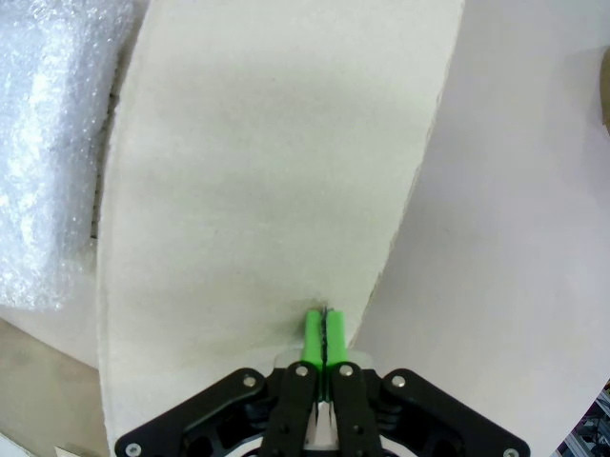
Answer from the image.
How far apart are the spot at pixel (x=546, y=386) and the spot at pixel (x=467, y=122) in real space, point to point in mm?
267
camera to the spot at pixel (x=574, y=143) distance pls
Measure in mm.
187
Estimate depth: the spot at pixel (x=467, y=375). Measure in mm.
242
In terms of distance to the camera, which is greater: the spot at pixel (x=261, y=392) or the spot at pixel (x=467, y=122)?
spot at pixel (x=467, y=122)
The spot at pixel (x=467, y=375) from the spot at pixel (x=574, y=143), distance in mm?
202
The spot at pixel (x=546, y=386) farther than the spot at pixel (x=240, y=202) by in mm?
143
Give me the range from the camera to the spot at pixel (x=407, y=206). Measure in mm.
203
